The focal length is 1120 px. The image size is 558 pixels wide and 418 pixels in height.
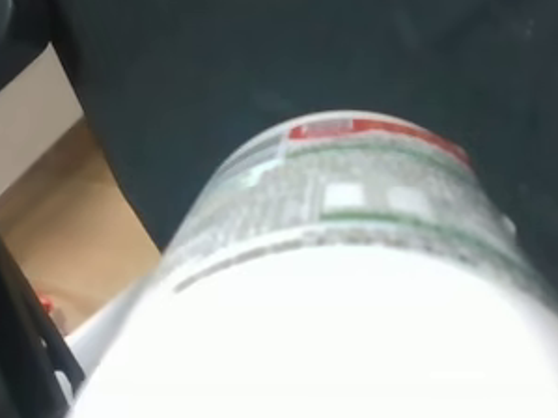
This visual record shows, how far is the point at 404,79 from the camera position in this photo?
1.368 feet

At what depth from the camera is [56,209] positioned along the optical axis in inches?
50.64

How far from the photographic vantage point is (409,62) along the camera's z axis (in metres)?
0.416

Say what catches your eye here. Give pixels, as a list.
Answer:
- bottle [355, 383]

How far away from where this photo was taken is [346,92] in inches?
16.85

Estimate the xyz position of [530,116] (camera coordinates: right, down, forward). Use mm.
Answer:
(88, -32, 392)

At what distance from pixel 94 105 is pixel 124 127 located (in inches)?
0.77

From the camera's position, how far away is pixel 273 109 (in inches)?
17.42

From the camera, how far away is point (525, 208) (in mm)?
390

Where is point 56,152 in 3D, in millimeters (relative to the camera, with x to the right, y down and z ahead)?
(-254, -65, 1293)

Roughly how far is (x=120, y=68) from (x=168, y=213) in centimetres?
7.0

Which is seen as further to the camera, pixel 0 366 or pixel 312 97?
pixel 0 366

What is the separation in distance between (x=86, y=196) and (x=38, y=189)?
0.233 ft

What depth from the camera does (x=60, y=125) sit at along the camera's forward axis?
1.238 metres

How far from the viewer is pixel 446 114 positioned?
15.99 inches

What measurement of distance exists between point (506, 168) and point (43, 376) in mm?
231
